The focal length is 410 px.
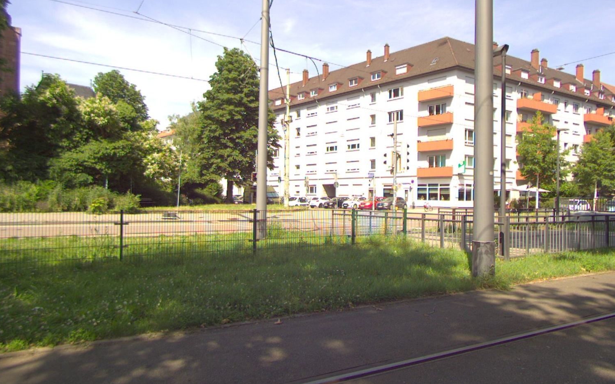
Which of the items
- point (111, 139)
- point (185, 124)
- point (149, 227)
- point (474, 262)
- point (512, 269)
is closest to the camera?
point (474, 262)

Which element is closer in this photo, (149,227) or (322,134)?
(149,227)

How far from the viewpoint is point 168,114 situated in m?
56.4

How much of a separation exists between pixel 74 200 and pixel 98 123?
5792 mm

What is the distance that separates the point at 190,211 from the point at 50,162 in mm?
10879

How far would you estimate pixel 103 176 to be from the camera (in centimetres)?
3120

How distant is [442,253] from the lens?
8.31 metres

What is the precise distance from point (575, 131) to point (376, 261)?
63.4 metres

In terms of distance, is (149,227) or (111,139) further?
(111,139)

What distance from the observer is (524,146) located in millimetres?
36680

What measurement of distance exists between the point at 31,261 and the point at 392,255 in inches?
271

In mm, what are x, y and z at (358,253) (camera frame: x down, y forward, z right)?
(1278, 8673, 1105)

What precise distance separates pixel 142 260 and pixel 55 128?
1135 inches

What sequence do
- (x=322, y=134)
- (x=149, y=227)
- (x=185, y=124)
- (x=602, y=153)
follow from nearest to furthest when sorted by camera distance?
(x=149, y=227) → (x=602, y=153) → (x=185, y=124) → (x=322, y=134)

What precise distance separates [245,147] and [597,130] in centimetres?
4495

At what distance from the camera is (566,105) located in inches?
2241

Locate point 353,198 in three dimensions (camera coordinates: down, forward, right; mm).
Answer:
(748, 48679, 5558)

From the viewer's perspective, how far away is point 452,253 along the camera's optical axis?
27.7 feet

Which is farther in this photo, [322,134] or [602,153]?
[322,134]

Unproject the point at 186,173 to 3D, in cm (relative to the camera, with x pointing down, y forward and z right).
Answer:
(-173, 3973, -1181)

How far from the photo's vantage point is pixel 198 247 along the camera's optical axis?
9261mm

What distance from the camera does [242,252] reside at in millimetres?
8537

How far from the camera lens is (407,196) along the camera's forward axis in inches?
1937
